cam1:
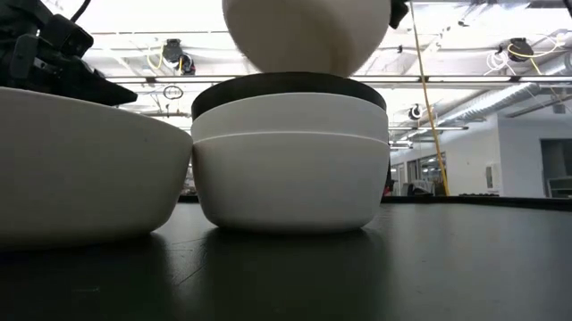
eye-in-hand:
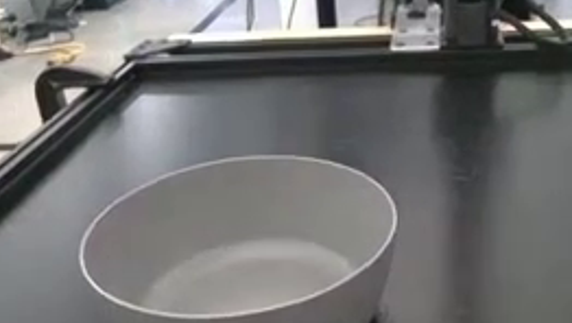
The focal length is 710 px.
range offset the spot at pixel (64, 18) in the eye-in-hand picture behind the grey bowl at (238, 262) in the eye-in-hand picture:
188 in.
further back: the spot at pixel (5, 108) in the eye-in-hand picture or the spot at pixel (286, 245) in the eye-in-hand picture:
The spot at pixel (5, 108) in the eye-in-hand picture.
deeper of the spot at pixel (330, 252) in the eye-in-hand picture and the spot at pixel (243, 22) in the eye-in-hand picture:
The spot at pixel (243, 22) in the eye-in-hand picture.
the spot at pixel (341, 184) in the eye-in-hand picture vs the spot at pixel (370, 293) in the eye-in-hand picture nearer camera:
The spot at pixel (370, 293) in the eye-in-hand picture.
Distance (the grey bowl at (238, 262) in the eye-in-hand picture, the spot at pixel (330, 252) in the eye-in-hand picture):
2 in.
